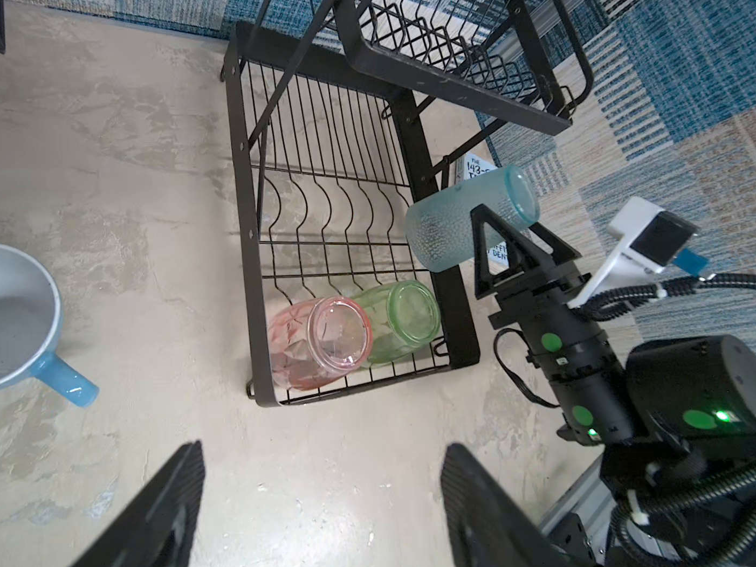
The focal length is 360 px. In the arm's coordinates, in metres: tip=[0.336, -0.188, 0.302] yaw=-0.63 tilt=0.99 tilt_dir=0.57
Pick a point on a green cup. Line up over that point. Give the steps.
Green cup: at (402, 311)
Spot straight below the gripper: (173, 443)
Offset right in the picture ≈ 0.176 m
Offset up in the picture ≈ 0.108 m
Picture right, in the arm's axes = (cos(yaw), sin(yaw)) = (cos(-0.63), sin(-0.63)) = (0.808, -0.589)
Picture up, in the arm's axes = (-sin(yaw), cos(yaw)) = (0.589, 0.808)
Move = offset right * picture right + offset up * picture up = 0.176 * (0.808, -0.589) + 0.108 * (0.589, 0.808) = (0.206, -0.016) m
New position = tip + move = (0.336, -0.188) + (0.206, -0.016) = (0.542, -0.204) m
Length of the move = sqrt(0.206^2 + (-0.016)^2) = 0.207 m
Lined up to begin with (within 0.02 m)? 0.207 >= 0.02, so no
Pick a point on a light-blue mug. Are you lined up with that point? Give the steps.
Light-blue mug: at (3, 329)
Spot straight below the gripper: (173, 443)
Offset right in the picture ≈ -0.142 m
Offset up in the picture ≈ 0.079 m
Picture right, in the arm's axes = (cos(yaw), sin(yaw)) = (cos(-0.63), sin(-0.63)) = (0.808, -0.589)
Picture up, in the arm's axes = (-sin(yaw), cos(yaw)) = (0.589, 0.808)
Move = offset right * picture right + offset up * picture up = -0.142 * (0.808, -0.589) + 0.079 * (0.589, 0.808) = (-0.068, 0.147) m
New position = tip + move = (0.336, -0.188) + (-0.068, 0.147) = (0.268, -0.041) m
Length of the move = sqrt((-0.068)^2 + 0.147^2) = 0.162 m
Lined up (within 0.02 m)? 0.162 >= 0.02, so no
